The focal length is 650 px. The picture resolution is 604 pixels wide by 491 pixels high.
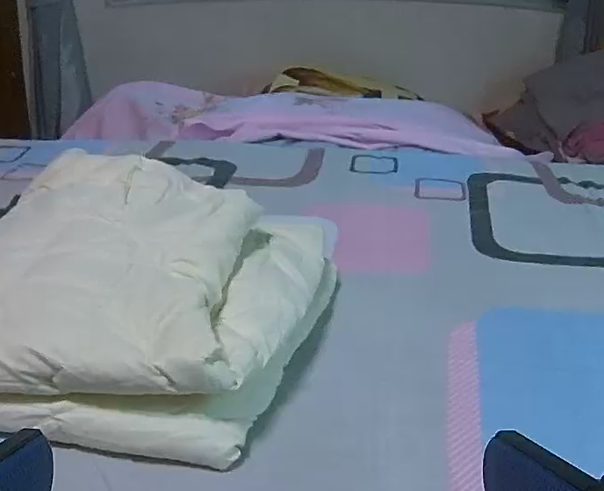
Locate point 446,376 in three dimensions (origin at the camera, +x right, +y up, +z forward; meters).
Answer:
(0.103, -0.092, 0.450)

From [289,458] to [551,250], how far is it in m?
0.395

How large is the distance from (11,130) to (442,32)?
5.127 ft

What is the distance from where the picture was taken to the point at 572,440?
1.276 ft

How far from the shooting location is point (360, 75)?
6.921 ft

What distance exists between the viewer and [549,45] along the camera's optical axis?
6.658ft

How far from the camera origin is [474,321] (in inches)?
20.28

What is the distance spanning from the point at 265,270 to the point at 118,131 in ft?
3.402

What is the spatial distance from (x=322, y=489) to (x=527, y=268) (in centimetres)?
34.4

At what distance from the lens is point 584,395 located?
430 millimetres

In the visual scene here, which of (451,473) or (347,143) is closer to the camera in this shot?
(451,473)

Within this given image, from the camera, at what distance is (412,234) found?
2.175ft

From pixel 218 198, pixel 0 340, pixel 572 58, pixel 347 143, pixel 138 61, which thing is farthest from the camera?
pixel 138 61

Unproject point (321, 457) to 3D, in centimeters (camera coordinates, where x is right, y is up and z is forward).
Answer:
(1.2, -12.6, 37.7)

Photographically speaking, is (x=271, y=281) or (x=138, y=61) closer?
(x=271, y=281)

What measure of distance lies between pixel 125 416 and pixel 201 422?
4.4 cm

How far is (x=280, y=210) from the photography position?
724 millimetres

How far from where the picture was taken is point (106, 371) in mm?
340

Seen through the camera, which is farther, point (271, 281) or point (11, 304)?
point (271, 281)

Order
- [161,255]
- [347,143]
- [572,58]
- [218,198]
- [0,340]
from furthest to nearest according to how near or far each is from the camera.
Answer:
[572,58], [347,143], [218,198], [161,255], [0,340]

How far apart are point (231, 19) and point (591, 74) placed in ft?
3.768

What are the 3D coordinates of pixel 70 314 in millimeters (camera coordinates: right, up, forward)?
(-135, -40, 363)

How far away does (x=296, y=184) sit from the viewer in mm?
800
